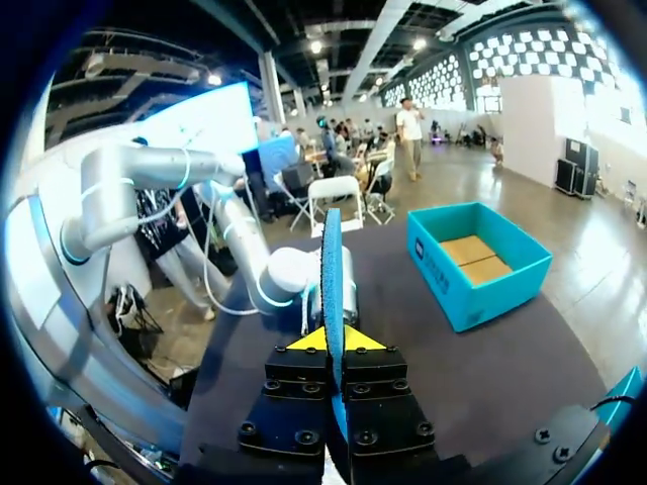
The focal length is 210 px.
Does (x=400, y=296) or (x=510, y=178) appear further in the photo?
(x=510, y=178)

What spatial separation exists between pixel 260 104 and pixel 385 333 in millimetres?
7129

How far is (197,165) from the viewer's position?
409 mm

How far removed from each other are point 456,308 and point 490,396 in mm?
215

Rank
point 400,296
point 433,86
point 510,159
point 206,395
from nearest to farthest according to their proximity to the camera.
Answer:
point 206,395, point 400,296, point 510,159, point 433,86

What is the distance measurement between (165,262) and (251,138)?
4.098 feet

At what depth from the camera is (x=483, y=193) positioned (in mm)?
3079

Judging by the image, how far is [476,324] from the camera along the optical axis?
0.395 metres

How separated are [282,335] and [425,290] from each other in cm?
39.4

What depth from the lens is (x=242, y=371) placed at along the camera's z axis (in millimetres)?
406

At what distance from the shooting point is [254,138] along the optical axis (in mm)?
1525

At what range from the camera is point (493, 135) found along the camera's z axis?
451.1 cm

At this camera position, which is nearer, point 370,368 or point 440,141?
point 370,368

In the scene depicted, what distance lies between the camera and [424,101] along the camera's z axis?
539.2 cm

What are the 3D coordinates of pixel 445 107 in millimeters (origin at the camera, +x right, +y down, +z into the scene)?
(3508, -4601, 5169)

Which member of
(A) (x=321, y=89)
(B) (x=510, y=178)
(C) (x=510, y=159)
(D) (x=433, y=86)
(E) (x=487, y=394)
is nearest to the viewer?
(E) (x=487, y=394)

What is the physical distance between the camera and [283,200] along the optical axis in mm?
3127

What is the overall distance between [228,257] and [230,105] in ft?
5.512

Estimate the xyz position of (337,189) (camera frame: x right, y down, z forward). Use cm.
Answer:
(-0.5, -49.5, 173.8)

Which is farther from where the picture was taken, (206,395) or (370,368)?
(206,395)

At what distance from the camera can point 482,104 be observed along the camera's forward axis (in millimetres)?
4352

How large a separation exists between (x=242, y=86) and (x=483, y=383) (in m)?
2.162

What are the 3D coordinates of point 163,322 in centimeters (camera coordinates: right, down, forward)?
(-187.8, 80.0, 161.4)
